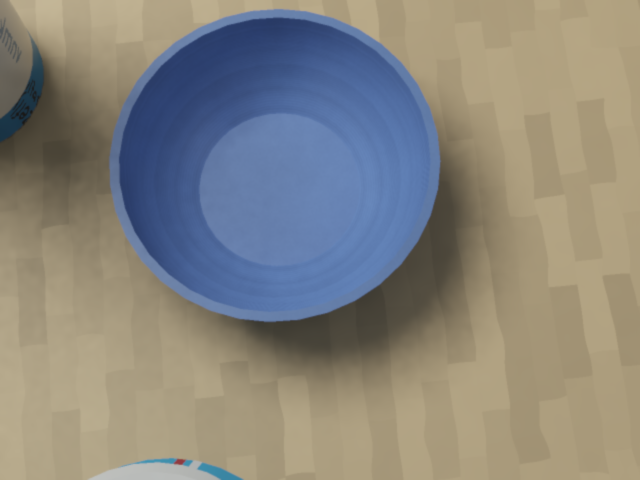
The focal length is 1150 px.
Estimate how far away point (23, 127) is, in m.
0.40
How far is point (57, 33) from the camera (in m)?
0.41
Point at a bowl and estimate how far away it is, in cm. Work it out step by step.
Pixel: (274, 165)
Opposite edges: (110, 165), (439, 165)
Apparent size = 439 − 110 = 329 px
Actual size ≈ 10.2 cm
Depth = focal length × actual size / apparent size = 1150 × 10.2 / 329 = 35.7 cm
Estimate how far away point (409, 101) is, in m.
0.36
